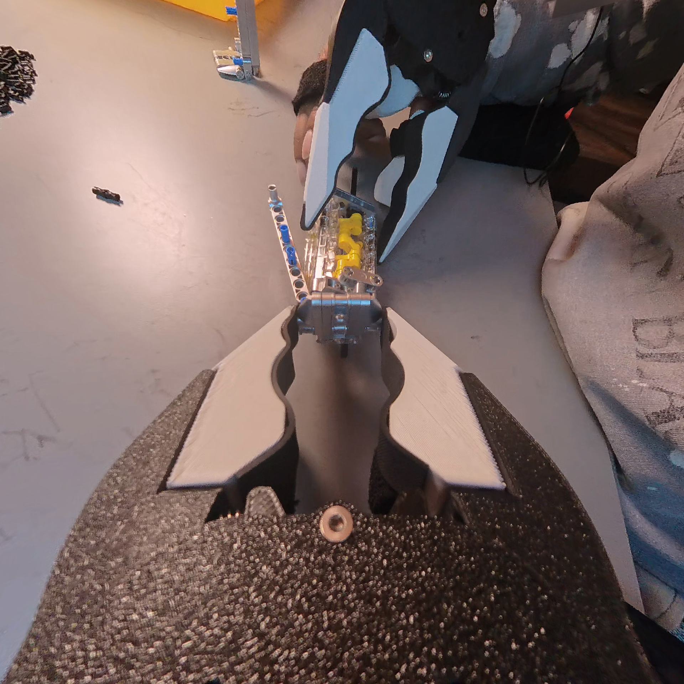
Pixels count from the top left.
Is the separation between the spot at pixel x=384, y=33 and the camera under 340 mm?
yes
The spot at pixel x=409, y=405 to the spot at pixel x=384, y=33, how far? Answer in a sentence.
The estimated distance from the spot at pixel x=384, y=33 to the spot at pixel x=409, y=405 is 198 mm.
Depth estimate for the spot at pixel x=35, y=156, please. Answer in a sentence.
In this image, the depth of the spot at pixel x=35, y=156 is roughly 199 mm.
